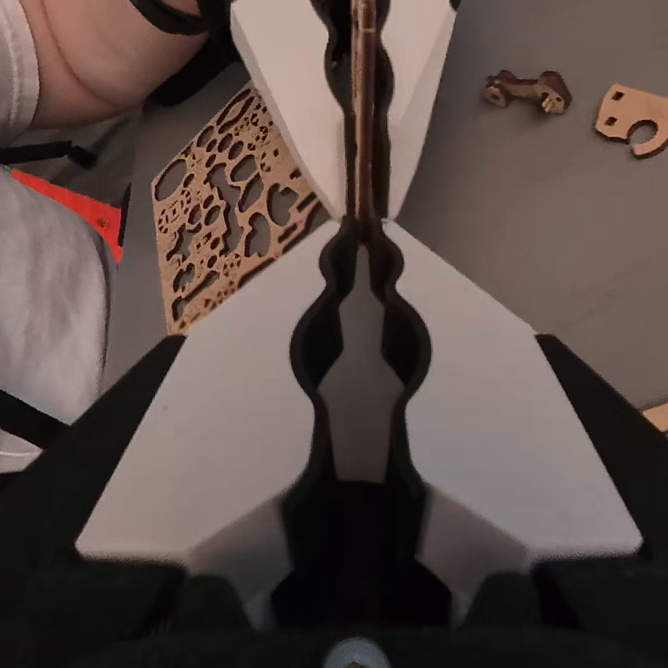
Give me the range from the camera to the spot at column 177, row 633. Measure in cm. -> It's roughly 6.1cm from the lens.
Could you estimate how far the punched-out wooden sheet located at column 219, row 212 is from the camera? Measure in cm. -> It's about 32.6cm away.
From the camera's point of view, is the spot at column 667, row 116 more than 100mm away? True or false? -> True
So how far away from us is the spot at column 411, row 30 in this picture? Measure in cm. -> Depth: 15.5cm.
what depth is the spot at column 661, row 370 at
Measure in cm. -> Somewhere near 15.3cm.
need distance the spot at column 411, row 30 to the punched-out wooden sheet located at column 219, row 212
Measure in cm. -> I get 19.2cm.
